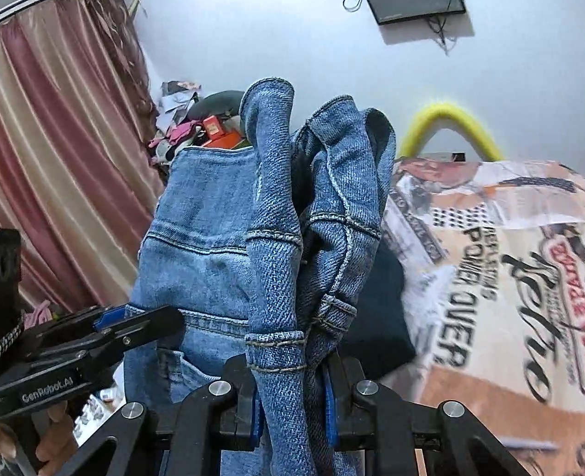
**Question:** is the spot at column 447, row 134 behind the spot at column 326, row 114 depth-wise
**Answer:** Yes

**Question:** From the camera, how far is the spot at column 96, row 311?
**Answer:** Approximately 177 mm

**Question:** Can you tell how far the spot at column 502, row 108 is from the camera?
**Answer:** Approximately 931 mm

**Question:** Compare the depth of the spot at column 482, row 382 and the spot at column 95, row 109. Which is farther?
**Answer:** The spot at column 95, row 109

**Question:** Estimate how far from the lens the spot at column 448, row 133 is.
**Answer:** Approximately 1169 mm

